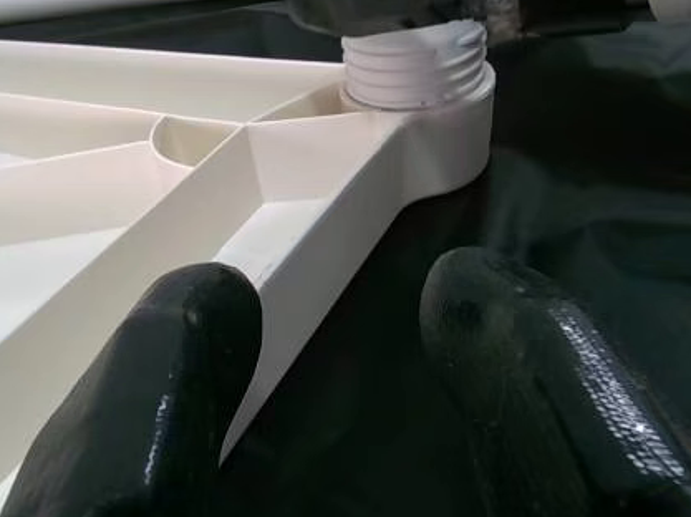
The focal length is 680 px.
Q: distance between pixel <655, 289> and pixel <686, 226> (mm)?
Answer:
approximately 29 millimetres
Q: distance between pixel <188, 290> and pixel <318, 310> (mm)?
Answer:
approximately 102 millimetres
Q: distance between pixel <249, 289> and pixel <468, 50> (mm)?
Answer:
approximately 134 millimetres
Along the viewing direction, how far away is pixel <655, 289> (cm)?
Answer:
approximately 18.5 centimetres
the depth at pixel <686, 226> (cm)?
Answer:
approximately 20.0 centimetres
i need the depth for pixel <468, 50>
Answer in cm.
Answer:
approximately 20.1 centimetres
